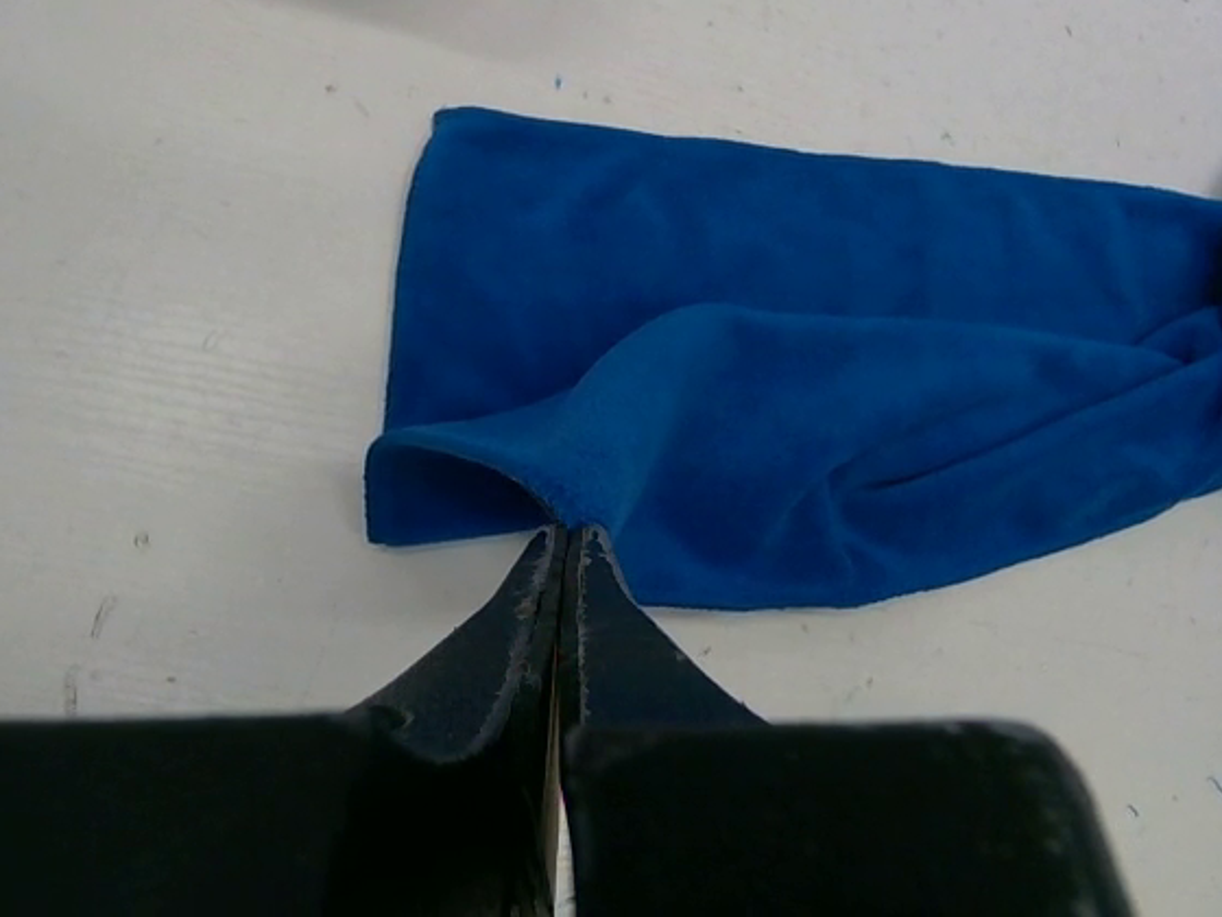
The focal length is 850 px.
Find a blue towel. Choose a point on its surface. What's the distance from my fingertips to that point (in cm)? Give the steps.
Where the fingertips would meet: at (573, 540), depth: about 14.8 cm
Blue towel: at (828, 380), depth: about 28.7 cm
Forward = object depth - fingertip depth = 28.7 - 14.8 = 13.9 cm
Right of the fingertips: about 7.8 cm
Down from the fingertips: about -3.1 cm
Straight-line distance = sqrt(forward^2 + right^2 + down^2) = sqrt(13.9^2 + 7.8^2 + (-3.1)^2) = 16.2 cm
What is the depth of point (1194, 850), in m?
0.310
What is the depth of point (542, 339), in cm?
28.1
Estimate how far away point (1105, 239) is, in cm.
34.6
